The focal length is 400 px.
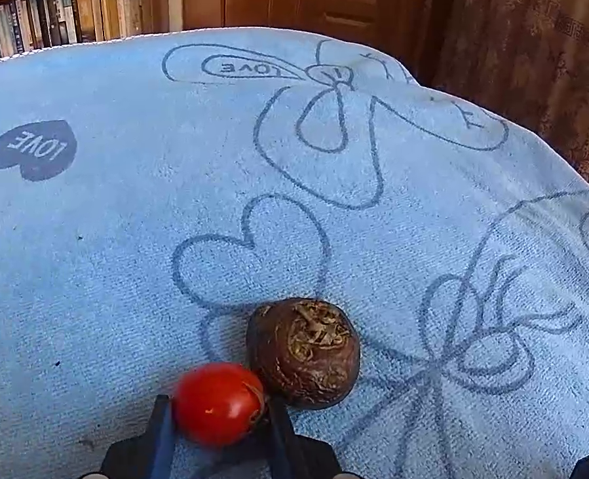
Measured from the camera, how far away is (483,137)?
313 millimetres

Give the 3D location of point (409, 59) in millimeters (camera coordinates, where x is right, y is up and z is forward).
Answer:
(412, 624, 1258)

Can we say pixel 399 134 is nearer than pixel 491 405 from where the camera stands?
No

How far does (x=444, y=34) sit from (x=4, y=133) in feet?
4.41

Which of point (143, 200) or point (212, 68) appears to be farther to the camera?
point (212, 68)

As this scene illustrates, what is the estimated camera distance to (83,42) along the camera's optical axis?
95.5 cm

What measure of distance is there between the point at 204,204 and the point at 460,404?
0.14m

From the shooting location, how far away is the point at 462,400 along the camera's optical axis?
139 mm

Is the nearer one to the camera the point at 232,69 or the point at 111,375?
the point at 111,375

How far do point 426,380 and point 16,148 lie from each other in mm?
268

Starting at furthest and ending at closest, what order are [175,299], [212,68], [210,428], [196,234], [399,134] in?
[212,68]
[399,134]
[196,234]
[175,299]
[210,428]

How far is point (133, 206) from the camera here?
0.605 ft

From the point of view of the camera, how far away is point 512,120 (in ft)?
3.02

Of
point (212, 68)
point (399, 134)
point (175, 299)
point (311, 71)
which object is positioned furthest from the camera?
point (311, 71)

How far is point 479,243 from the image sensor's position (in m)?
0.21

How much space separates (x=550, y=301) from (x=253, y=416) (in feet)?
0.58

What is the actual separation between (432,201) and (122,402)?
0.645 feet

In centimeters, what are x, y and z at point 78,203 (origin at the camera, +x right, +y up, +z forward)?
(-10.6, 2.1, 18.2)

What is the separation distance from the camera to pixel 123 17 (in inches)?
36.35

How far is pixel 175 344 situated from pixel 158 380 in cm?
1.5

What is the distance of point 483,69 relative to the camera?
0.93 m

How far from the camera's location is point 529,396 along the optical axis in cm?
14.6

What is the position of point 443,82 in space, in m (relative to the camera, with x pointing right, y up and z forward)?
(0.468, 0.487, 1.118)
